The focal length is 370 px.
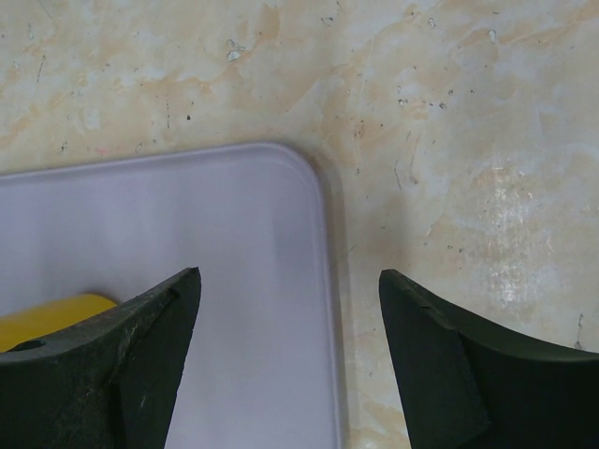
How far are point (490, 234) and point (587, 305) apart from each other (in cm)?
5.7

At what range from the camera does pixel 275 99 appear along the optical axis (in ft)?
0.688

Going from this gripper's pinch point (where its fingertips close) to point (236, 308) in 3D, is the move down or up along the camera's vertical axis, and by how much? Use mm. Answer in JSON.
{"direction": "down", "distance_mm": 30}

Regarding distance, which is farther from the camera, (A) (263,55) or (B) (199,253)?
(B) (199,253)

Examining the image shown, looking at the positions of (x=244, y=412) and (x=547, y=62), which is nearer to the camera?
(x=547, y=62)

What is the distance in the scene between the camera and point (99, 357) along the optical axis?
7.3 centimetres

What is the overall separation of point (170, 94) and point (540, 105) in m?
0.205

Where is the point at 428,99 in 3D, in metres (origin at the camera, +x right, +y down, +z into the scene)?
(0.067, -0.066, 0.189)

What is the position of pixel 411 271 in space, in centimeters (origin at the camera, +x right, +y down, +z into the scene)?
(6.1, 2.4, 20.0)

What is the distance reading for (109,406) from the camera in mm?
77

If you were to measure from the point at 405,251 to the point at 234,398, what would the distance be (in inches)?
5.68

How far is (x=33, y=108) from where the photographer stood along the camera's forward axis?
0.840ft

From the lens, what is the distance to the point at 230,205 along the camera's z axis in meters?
0.222

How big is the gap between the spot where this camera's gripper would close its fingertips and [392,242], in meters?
0.076

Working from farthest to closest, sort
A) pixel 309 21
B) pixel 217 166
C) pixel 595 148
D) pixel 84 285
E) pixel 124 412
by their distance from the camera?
pixel 84 285, pixel 217 166, pixel 309 21, pixel 595 148, pixel 124 412

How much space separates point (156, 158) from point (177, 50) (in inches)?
2.63

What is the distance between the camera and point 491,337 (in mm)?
79

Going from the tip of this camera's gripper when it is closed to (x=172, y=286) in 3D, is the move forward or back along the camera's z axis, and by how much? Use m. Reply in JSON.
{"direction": "back", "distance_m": 0.029}

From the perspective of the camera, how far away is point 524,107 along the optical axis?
0.583ft

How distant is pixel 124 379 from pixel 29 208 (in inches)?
9.56

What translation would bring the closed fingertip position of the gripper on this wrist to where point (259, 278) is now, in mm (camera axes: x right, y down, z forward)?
(-20, 11, 73)

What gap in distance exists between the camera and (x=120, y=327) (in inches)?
3.39

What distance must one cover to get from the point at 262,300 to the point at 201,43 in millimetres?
159

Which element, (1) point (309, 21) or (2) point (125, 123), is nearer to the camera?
(1) point (309, 21)

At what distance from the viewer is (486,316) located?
0.192 meters

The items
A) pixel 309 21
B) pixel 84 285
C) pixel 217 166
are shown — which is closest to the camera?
pixel 309 21

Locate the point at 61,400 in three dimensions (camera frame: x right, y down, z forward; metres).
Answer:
(-0.040, 0.029, 0.061)
